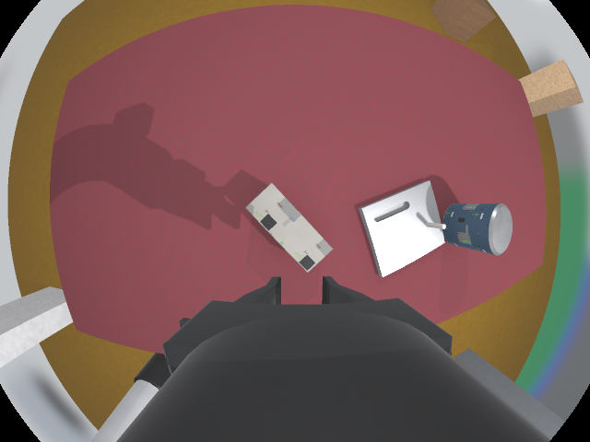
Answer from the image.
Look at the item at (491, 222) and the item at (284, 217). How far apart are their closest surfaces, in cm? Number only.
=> 21
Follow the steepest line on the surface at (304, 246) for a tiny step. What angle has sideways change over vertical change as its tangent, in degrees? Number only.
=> 90
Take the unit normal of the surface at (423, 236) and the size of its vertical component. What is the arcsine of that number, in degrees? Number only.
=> 90
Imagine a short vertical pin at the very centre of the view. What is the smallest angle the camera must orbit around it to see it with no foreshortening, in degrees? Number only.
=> 85
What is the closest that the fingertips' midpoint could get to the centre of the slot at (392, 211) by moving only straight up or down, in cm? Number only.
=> 15
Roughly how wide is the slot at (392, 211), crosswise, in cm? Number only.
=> 1
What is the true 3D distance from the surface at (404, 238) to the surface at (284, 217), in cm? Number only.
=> 19
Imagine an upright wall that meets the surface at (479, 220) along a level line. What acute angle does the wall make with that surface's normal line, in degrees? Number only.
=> 90
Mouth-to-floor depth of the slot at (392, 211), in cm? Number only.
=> 1
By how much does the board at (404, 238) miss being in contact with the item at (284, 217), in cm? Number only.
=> 6
